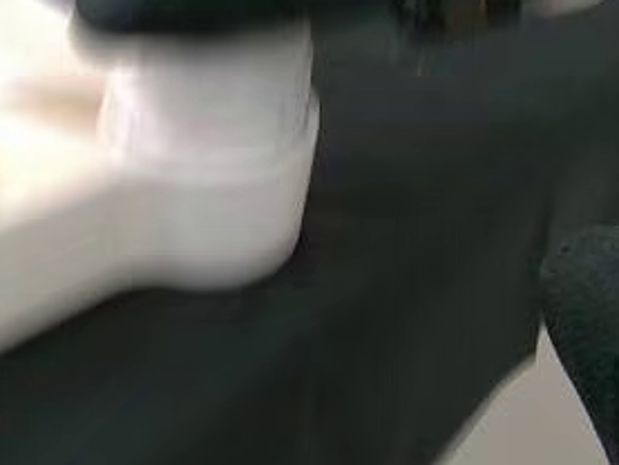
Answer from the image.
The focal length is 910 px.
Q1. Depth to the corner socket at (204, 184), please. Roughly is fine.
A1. 26 cm

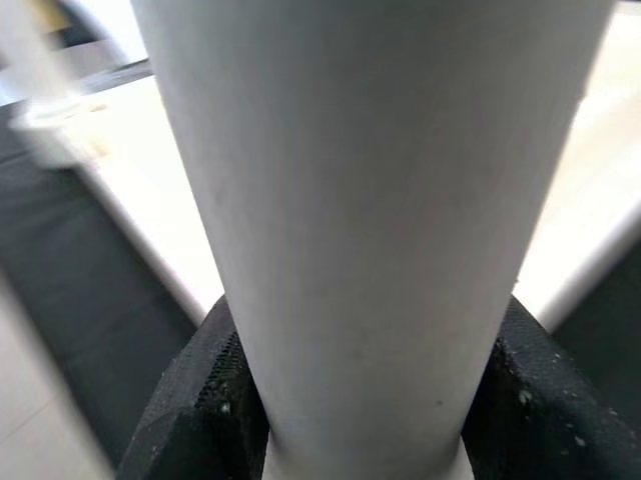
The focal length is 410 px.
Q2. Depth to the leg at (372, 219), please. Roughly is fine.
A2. 5 cm

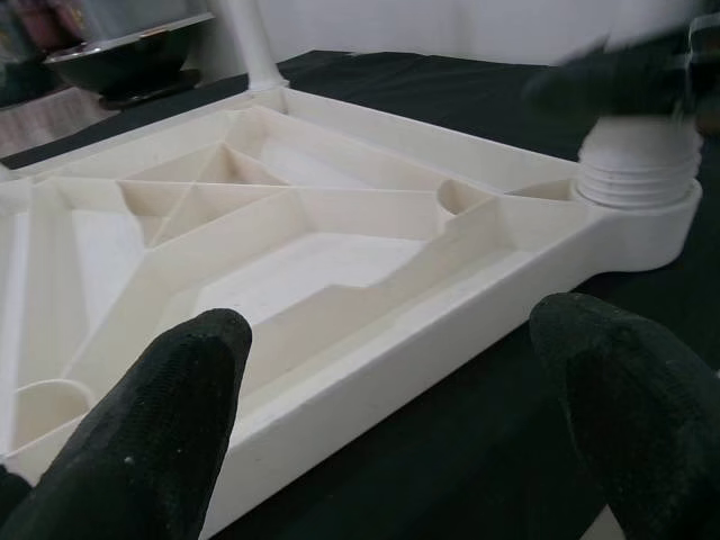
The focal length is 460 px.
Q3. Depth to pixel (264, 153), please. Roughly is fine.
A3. 42 cm

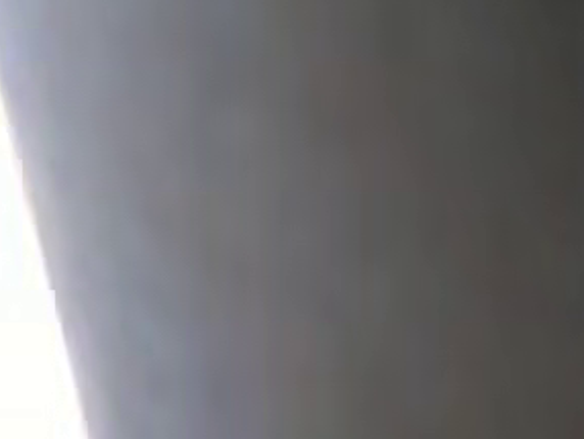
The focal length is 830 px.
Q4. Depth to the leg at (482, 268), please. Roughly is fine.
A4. 5 cm

